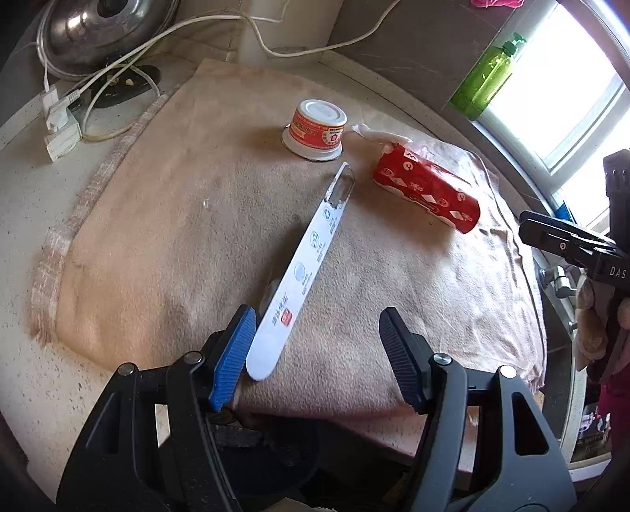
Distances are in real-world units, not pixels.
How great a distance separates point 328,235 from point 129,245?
15.7 cm

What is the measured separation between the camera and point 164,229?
15.8 cm

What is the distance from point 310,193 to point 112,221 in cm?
18.0

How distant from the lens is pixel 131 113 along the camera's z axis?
21.7 centimetres

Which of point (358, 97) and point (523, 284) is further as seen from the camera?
point (358, 97)

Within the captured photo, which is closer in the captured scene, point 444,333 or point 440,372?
point 440,372

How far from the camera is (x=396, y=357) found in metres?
0.08

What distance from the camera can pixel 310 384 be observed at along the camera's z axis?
13.6 centimetres

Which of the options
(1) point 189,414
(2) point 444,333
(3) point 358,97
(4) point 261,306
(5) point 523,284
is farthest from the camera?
(3) point 358,97

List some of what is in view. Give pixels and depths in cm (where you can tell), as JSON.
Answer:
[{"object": "upside-down red-and-white cup", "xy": [317, 130], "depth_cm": 22.7}, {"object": "red plastic packet", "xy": [427, 189], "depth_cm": 23.0}, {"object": "sink tap", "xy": [559, 280]}, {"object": "long white card package", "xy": [299, 272], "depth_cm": 16.2}, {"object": "dark bin", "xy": [272, 453]}, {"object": "beige towel", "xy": [177, 221], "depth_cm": 16.5}]

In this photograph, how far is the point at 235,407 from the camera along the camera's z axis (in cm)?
12.0

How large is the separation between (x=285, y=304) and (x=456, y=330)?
161 mm

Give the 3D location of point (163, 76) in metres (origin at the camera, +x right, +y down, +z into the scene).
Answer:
(-0.263, -0.296, 0.275)

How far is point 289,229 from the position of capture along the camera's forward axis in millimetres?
199

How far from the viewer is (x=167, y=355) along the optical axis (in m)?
0.12

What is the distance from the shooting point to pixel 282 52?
0.36 meters

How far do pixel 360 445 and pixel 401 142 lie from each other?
323 millimetres

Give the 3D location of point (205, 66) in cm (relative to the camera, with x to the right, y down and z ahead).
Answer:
(-17.6, -29.0, 27.4)
